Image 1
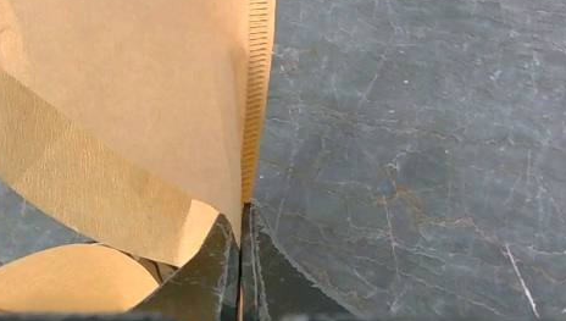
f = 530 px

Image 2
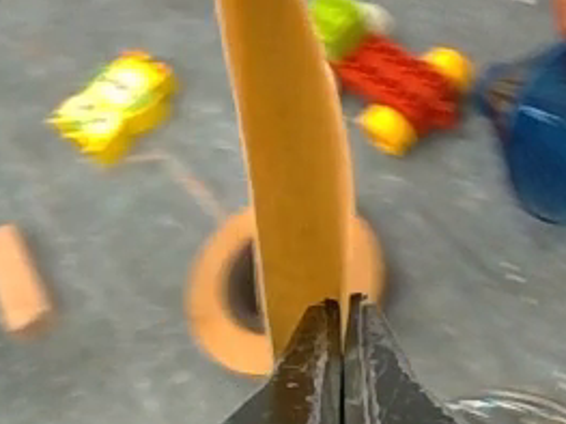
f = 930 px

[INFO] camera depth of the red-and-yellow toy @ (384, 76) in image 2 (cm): 50
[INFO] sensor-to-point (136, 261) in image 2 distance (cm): 53
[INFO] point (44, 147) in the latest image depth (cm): 60
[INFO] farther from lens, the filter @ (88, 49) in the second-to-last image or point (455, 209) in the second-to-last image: point (455, 209) in the second-to-last image
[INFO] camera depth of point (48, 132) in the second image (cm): 61
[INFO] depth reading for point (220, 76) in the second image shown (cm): 59
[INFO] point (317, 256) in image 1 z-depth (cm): 38
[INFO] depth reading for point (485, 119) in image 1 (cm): 40
